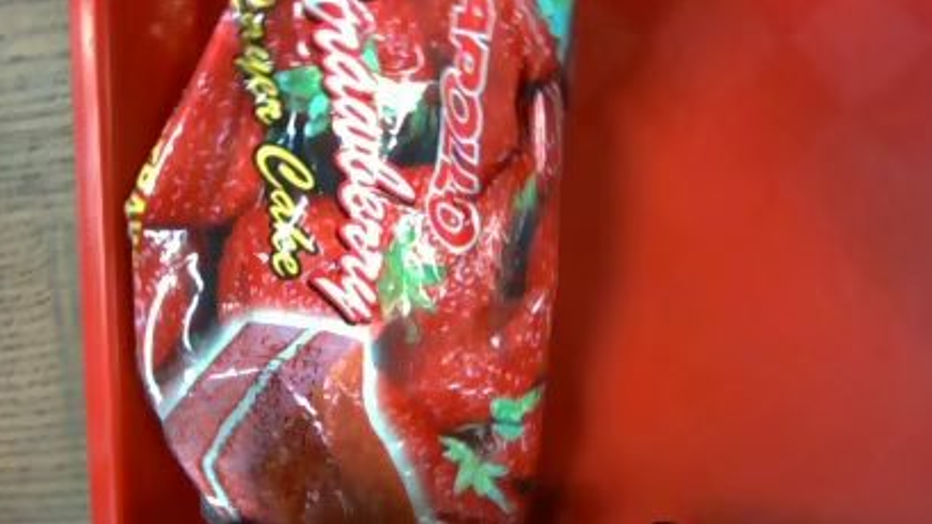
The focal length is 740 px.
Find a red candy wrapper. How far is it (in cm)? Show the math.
Position in the image: (342, 208)
Opposite edges: (135, 278), (549, 305)
Apparent span = √((549 − 135)² + (305 − 278)²) = 415 px
Physical span ≈ 4.8 cm
Depth = focal length × physical span / apparent span = 740 × 4.8 / 415 = 8.6 cm
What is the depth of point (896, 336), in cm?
10.0
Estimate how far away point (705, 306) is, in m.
0.103
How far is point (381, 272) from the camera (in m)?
0.079
